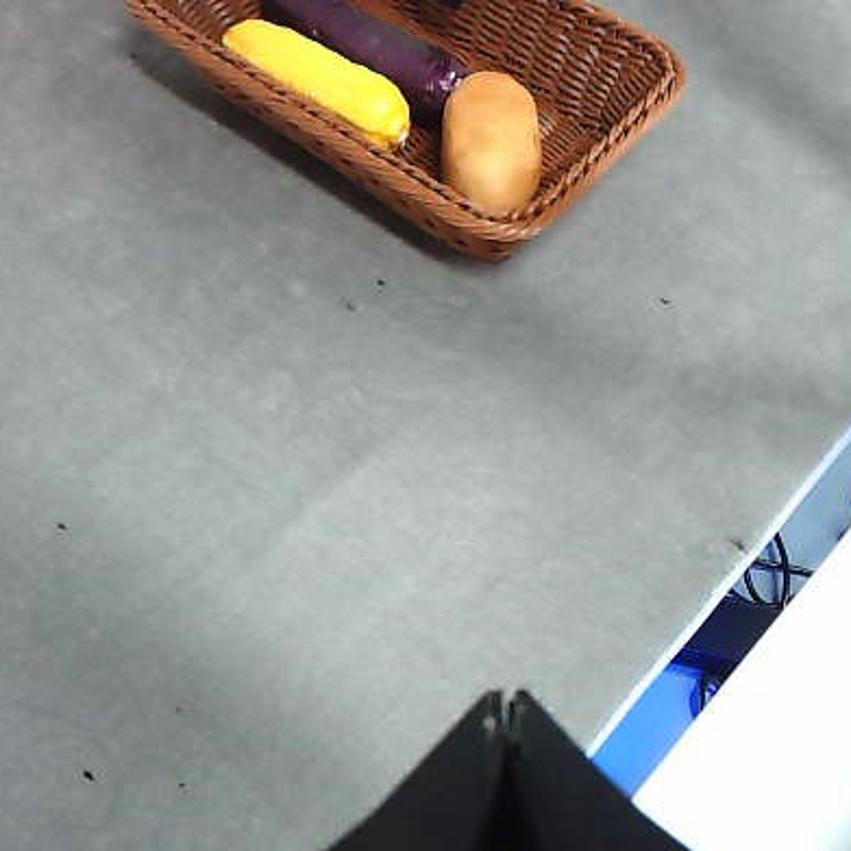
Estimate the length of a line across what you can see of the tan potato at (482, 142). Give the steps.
Real size ≈ 5.5 cm
Edge pixels: (442, 142), (538, 142)
Size in the image = 538 - 442 = 96 px
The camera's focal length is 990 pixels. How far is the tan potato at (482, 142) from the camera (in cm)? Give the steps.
Depth = focal length · real size / size in the image = 990 · 5.5 / 96 = 56.7 cm
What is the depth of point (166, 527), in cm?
46.8
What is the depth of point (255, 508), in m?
0.48
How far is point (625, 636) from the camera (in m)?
0.47
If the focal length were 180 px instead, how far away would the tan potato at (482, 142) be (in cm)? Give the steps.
Depth = focal length · real size / size in the image = 180 · 5.5 / 96 = 10.3 cm
